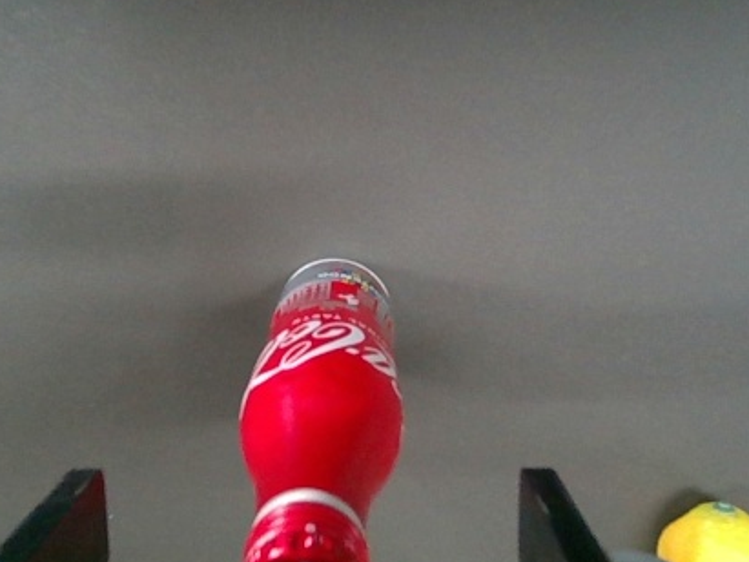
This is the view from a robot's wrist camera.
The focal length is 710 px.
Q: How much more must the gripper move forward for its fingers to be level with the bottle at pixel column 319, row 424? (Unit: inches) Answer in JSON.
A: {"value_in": 1.0}
